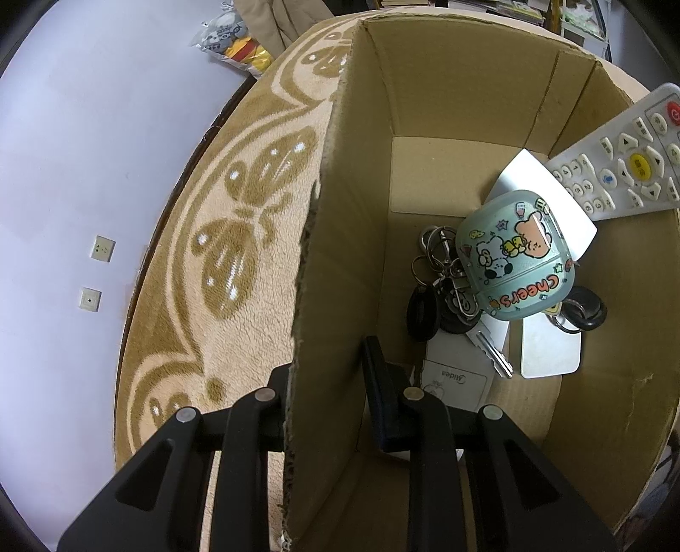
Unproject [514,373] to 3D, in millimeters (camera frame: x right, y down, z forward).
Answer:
(108, 58, 124)

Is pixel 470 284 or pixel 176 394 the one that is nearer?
pixel 470 284

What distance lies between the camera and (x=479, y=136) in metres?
0.155

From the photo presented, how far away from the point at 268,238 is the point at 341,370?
5.80 inches

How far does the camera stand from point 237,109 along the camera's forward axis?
304 mm

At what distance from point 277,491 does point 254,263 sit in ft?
0.653

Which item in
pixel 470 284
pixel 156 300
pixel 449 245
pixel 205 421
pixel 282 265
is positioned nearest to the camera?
pixel 205 421

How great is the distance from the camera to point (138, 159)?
68.9cm

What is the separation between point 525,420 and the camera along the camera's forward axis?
0.115 metres

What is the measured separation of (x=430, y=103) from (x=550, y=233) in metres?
0.117

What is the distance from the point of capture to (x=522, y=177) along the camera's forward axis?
0.103 meters

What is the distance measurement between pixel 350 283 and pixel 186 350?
0.694ft

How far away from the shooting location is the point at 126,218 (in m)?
0.738

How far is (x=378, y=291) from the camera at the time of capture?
0.514 ft

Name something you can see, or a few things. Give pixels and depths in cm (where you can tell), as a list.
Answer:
- teal cartoon case (514,254): 9.4 cm
- white remote (624,157)
- cardboard box (335,263): 8.1 cm

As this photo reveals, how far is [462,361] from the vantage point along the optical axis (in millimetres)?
130

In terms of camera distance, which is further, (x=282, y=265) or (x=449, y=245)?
(x=282, y=265)

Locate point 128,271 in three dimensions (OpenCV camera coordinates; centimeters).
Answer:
(-83.9, -2.1, 81.4)
